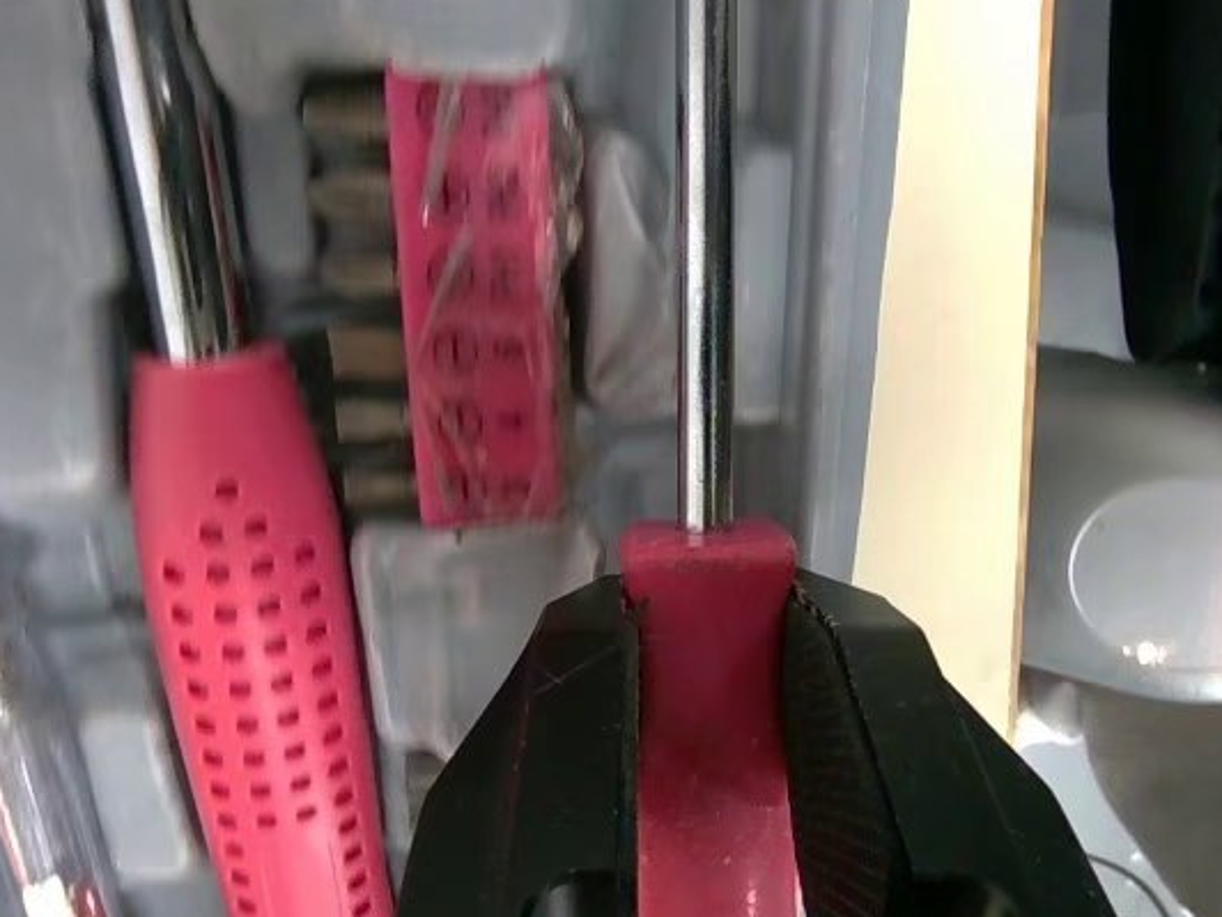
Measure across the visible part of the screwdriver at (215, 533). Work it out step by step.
Physical size ≈ 2.0 cm
Opposite edges: (139, 544), (335, 516)
Apparent size = sqrt((335 - 139)^2 + (544 - 516)^2) = 198 px
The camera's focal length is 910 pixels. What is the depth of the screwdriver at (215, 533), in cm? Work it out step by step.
Distance from the camera = focal length * physical size / apparent size = 910 * 2.0 / 198 = 9.2 cm
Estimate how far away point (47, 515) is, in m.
0.098
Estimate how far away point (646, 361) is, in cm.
10.6
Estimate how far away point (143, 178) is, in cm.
8.6
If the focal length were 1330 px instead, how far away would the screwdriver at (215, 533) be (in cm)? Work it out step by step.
Distance from the camera = focal length * physical size / apparent size = 1330 * 2.0 / 198 = 13.4 cm
